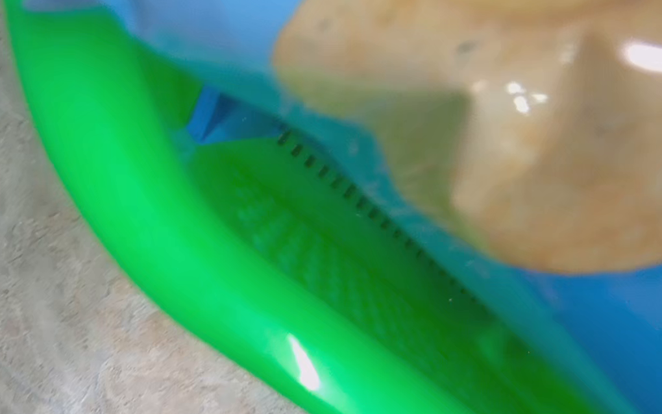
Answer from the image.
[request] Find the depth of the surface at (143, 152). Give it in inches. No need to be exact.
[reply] 3 in.
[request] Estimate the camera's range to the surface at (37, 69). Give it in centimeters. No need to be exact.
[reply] 6 cm.
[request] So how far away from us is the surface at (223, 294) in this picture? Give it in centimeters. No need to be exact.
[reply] 8 cm.
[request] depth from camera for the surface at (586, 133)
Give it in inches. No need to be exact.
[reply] 2 in.
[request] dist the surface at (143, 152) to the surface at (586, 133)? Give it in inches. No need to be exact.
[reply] 2 in.
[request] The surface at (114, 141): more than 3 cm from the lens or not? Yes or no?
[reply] Yes.
